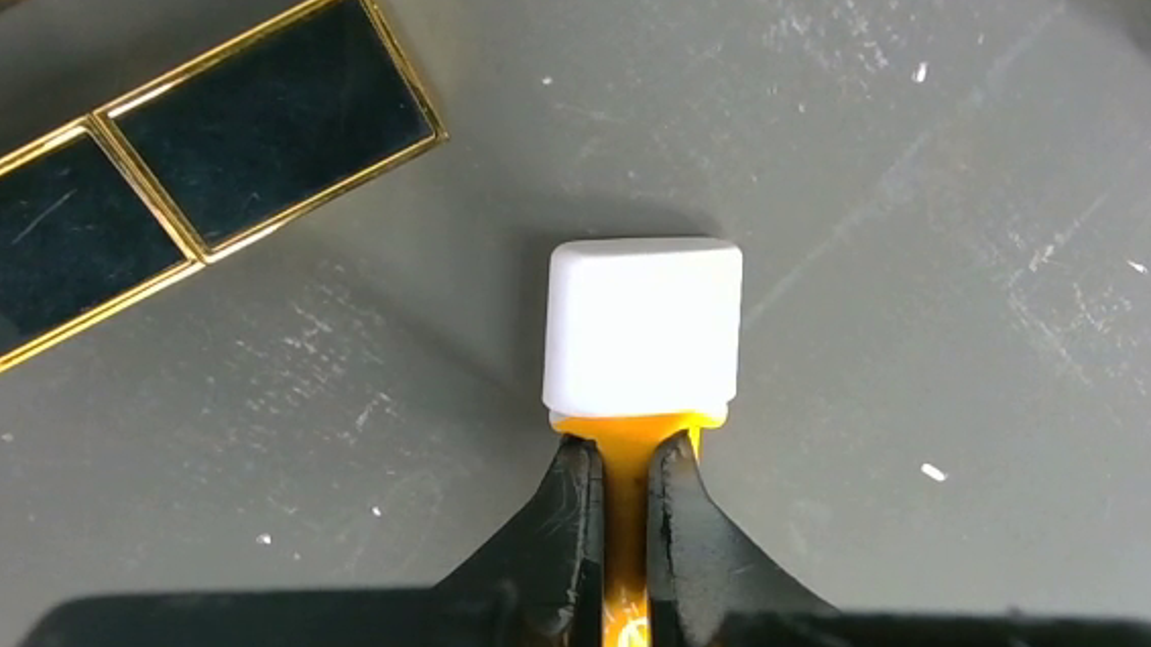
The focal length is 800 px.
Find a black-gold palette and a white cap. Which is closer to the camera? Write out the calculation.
Black-gold palette: pixel (310, 104), depth ≈ 10.0 cm
White cap: pixel (643, 312), depth ≈ 13.2 cm
Compare the depths: 10.0 < 13.2
Closer to the camera: black-gold palette
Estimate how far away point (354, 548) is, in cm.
15.7
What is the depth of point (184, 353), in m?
0.132
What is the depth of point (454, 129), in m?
0.127
